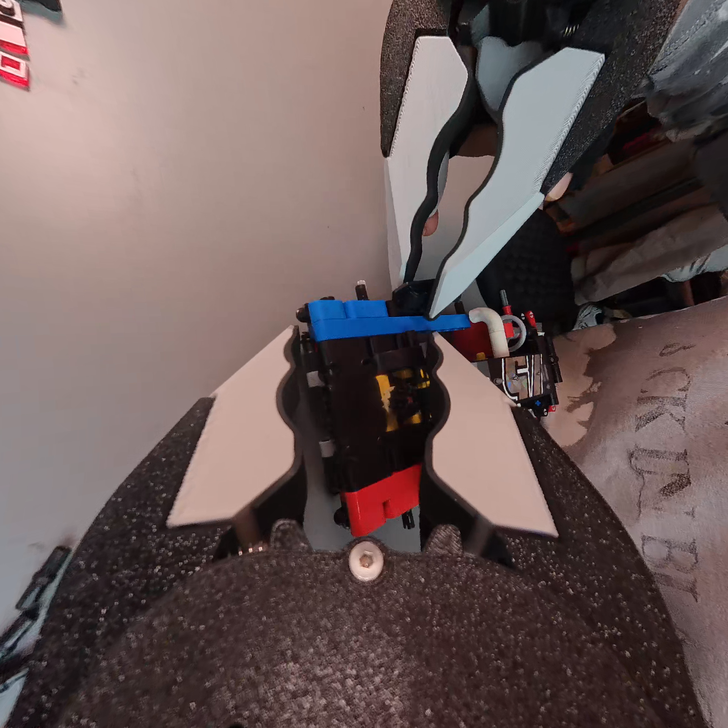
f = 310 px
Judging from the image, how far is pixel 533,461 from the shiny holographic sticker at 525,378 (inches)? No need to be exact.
I'd say 4 inches.
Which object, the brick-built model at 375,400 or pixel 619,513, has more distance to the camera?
My answer is pixel 619,513.
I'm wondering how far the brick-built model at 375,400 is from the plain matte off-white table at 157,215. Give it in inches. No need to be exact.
About 5 inches apart.
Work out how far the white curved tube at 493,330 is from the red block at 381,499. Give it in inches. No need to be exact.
They're about 4 inches apart.
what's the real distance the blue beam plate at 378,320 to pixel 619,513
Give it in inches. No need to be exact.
It's about 9 inches.
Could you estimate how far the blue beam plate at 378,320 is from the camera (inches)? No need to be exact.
Estimated at 5 inches.
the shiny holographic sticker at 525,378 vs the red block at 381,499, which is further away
Probably the shiny holographic sticker.
